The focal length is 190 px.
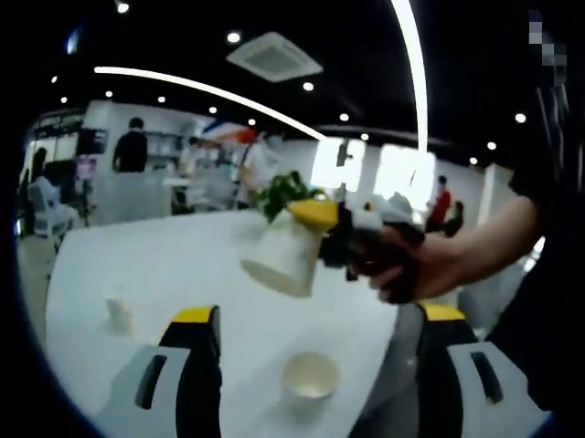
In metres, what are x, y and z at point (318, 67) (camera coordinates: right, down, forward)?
(0.061, -1.915, 1.789)

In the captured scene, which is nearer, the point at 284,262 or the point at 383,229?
the point at 284,262

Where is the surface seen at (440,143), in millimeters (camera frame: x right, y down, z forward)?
(3132, -2008, 3773)

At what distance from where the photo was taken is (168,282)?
0.407 metres

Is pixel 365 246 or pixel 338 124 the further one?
pixel 338 124

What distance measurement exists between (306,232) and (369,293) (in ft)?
1.628

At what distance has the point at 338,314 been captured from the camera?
0.465 m

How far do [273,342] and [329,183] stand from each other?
549.8 cm

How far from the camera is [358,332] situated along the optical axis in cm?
40.2

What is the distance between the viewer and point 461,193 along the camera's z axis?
12.994 feet

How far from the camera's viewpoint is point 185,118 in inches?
138.75

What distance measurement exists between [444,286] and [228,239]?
0.815 m

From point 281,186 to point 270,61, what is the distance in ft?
6.697

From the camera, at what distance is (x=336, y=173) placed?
551.4cm

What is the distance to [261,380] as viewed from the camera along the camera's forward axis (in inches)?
9.42

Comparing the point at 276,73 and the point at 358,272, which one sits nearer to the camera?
the point at 358,272

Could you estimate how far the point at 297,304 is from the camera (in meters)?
0.479
